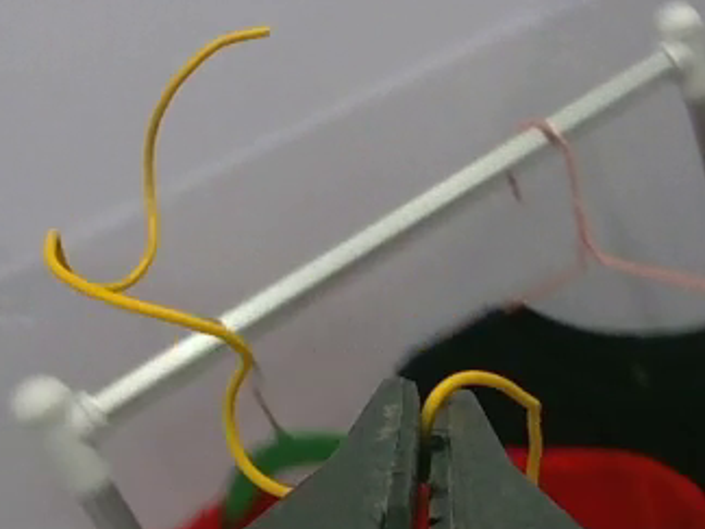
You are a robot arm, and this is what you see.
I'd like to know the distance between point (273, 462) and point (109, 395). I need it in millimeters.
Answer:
It's about 105 mm.
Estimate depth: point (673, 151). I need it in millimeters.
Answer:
Somewhere near 879 mm.
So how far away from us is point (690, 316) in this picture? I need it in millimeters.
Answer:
Depth: 917 mm.
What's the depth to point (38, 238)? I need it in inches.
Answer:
Approximately 26.8 in.
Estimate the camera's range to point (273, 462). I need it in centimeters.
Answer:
Approximately 55.5 cm.
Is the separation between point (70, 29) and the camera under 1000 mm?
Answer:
yep
